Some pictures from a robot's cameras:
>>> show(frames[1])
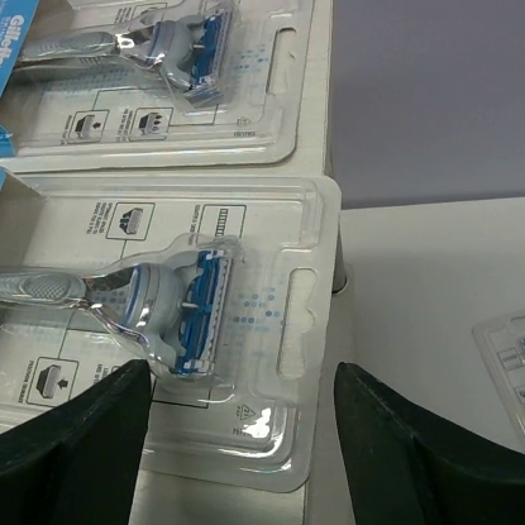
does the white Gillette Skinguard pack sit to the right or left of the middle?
left

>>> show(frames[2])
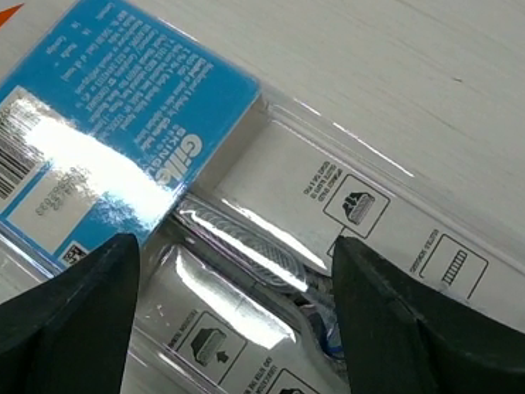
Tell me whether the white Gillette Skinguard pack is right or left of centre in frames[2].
left

